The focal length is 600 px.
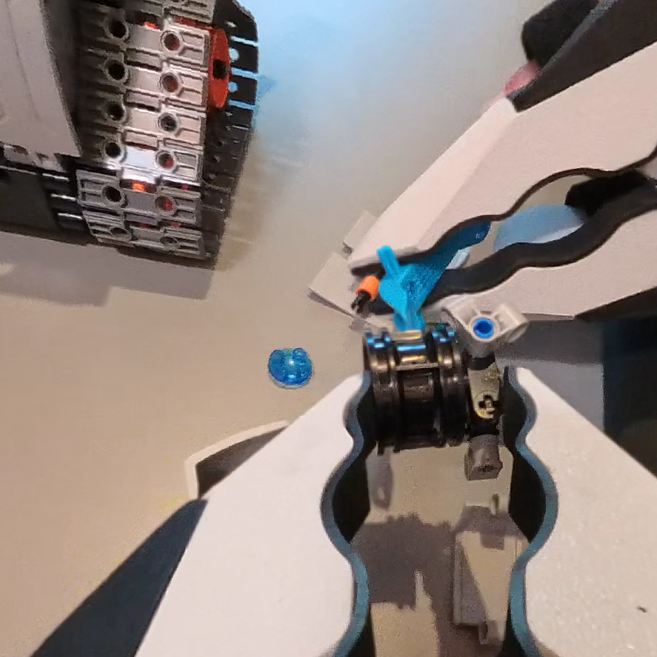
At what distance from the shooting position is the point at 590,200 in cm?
19.5

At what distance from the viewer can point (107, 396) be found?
0.22m

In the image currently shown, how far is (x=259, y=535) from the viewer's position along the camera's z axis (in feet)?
0.28

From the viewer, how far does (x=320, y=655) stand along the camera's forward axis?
65 mm

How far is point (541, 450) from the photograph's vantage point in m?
0.10

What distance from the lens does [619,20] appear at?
14.7 cm

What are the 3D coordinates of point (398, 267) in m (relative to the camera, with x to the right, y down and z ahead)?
(0.023, -0.016, 0.179)

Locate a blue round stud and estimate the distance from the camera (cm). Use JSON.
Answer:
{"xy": [290, 367], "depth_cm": 22.3}

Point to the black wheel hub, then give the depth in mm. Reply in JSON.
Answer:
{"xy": [419, 398], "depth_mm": 130}

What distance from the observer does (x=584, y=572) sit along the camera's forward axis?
0.230 feet

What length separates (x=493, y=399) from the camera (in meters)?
0.14
